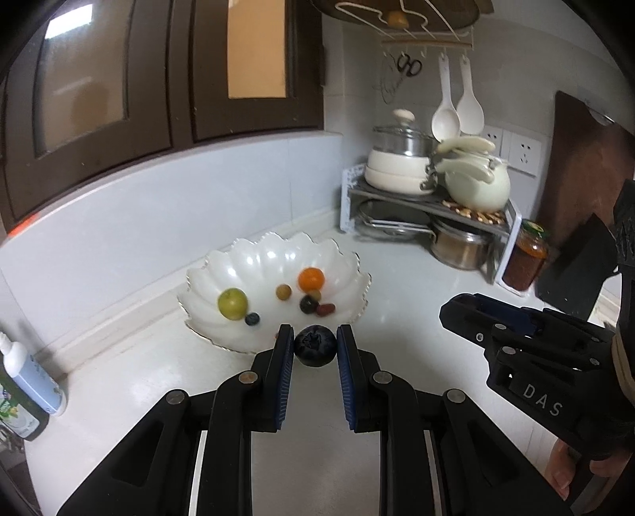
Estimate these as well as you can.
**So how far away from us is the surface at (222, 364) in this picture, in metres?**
Around 0.302 metres.

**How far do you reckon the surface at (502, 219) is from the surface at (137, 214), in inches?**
Around 26.8 inches.

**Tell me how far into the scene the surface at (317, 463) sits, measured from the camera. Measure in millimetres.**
Around 195 millimetres.

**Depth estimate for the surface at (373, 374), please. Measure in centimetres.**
Around 8.0 centimetres.

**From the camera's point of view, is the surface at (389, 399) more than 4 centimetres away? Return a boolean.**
True

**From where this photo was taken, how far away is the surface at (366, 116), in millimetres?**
Around 586 millimetres.

